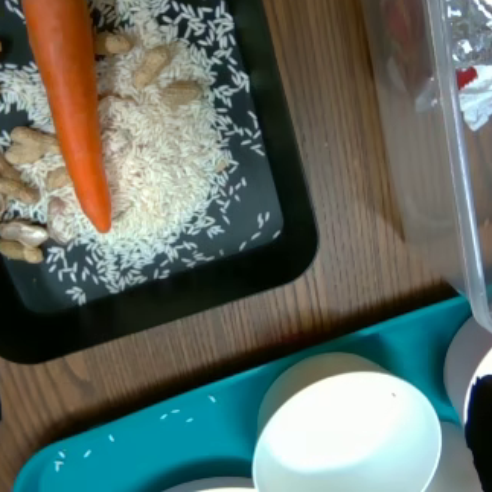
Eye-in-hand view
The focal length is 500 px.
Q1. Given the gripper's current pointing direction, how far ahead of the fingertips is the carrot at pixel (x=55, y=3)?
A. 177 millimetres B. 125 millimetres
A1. A

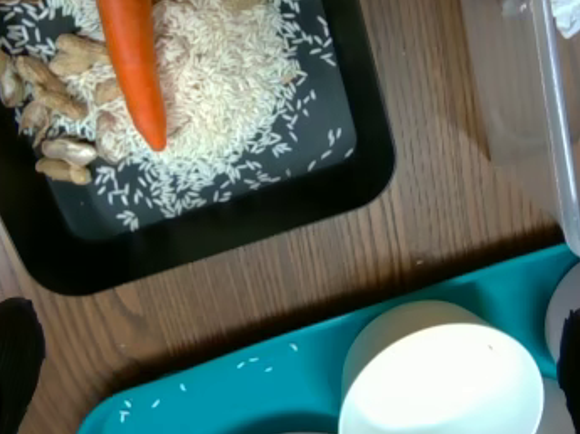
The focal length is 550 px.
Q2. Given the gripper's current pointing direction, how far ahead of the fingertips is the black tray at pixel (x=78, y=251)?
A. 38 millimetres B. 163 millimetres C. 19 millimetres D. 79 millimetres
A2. B

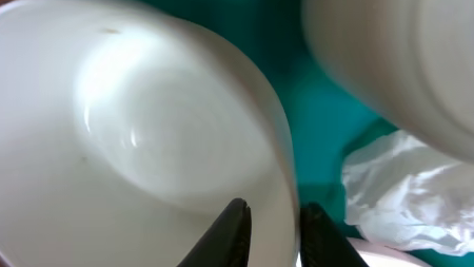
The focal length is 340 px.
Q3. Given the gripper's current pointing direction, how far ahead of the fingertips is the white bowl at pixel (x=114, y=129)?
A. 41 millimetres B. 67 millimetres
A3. A

